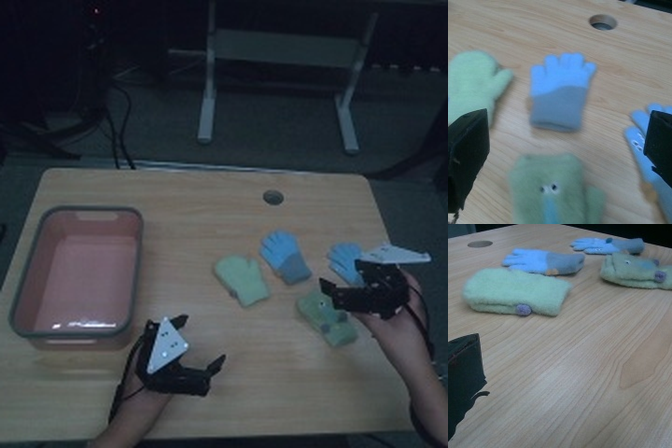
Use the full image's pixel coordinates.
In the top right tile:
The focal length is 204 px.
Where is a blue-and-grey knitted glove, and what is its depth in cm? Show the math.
Position in the image: (561, 91)
Endpoints: (530, 92), (587, 92)
Span in the image = 587 - 530 = 57 px
Real span ≈ 7.1 cm
Depth = focal length × real span / span in the image = 204 × 7.1 / 57 = 25.4 cm
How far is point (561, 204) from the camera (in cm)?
17.0
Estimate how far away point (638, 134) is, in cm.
22.3
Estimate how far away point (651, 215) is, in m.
0.184
